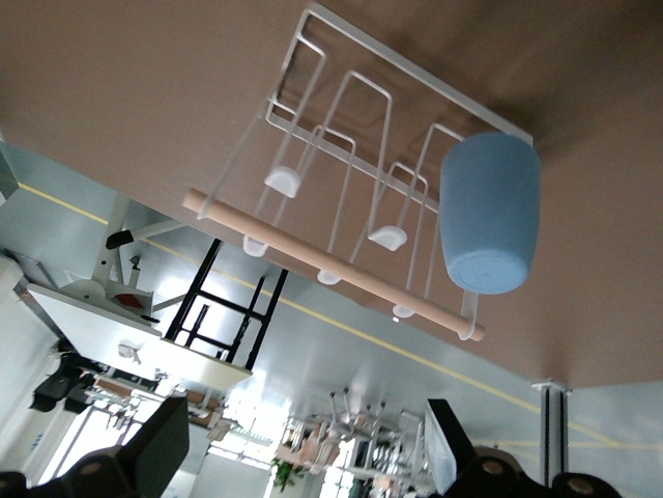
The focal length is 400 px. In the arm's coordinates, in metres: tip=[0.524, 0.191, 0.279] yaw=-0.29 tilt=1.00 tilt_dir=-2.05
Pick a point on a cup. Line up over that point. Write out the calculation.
Cup: at (491, 213)
Going straight down, the gripper lands at: (422, 18)
Offset right in the image ≈ 0.076 m
Offset up in the image ≈ -0.047 m
Image right, in the arm's axes = (cos(yaw), sin(yaw)) = (cos(-0.29), sin(-0.29)) = (0.958, -0.286)
Image up, in the arm's axes = (-sin(yaw), cos(yaw)) = (0.286, 0.958)
Move = offset right × image right + offset up × image up = 0.076 × (0.958, -0.286) + (-0.047) × (0.286, 0.958) = (0.059, -0.067) m
Goal = tip + move = (0.524, 0.191) + (0.059, -0.067) = (0.583, 0.124) m
Length of the move = √(0.059² + (-0.067)²) = 0.089 m
Lined up before the move (within 0.02 m)? 0.089 ≥ 0.02, so no
